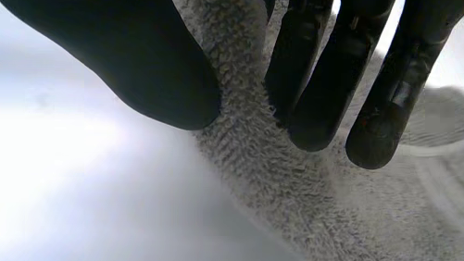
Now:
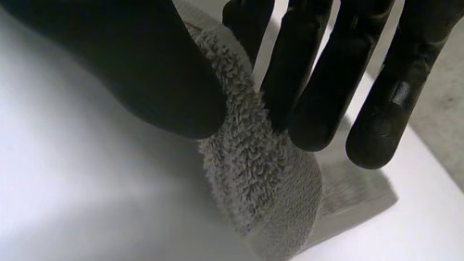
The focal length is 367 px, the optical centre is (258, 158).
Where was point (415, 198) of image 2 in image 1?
out of view
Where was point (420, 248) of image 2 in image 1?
out of view
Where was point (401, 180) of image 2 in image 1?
out of view
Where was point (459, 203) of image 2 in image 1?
out of view
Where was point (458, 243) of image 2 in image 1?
out of view
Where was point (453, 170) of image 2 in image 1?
out of view
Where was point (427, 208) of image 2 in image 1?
out of view
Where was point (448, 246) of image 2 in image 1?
out of view
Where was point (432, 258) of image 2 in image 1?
out of view
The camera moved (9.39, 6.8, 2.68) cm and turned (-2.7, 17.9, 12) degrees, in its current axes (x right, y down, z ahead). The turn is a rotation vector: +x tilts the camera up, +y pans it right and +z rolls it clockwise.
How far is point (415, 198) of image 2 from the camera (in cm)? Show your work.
Match in image 1: out of view, so can't triangulate
Estimated depth: about 49.8 cm
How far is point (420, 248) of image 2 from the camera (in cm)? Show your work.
Match in image 1: out of view, so can't triangulate
Estimated depth: about 43.5 cm
